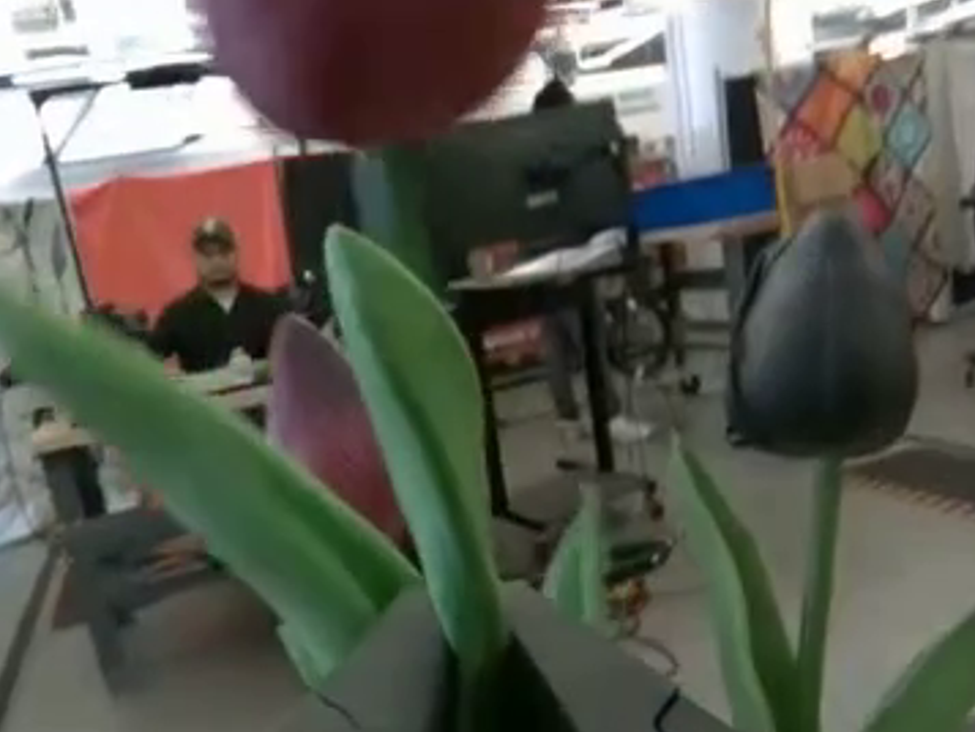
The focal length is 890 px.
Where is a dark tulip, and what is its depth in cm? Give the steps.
Location: (823, 323)
Opposite edges: (824, 211), (824, 454)
Size in the image = 454 − 211 = 243 px
True size ≈ 4.8 cm
Depth = focal length × true size / size in the image = 890 × 4.8 / 243 = 17.6 cm
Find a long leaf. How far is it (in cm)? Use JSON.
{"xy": [973, 637], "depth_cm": 15.6}
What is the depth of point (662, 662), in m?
2.299
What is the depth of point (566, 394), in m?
4.303
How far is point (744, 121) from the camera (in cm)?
492.4
